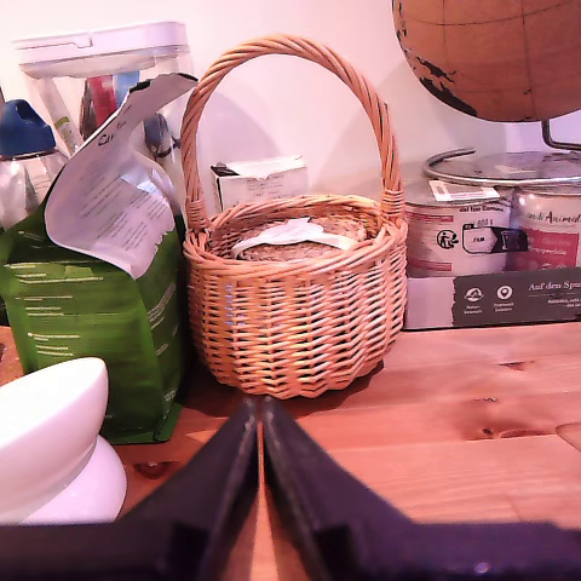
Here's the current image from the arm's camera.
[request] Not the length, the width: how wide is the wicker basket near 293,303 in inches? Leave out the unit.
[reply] 7.3
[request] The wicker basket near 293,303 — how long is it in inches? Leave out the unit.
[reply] 10.3
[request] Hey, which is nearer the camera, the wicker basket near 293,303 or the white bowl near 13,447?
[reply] white bowl
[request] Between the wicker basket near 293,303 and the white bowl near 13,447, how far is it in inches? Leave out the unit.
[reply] 7.7
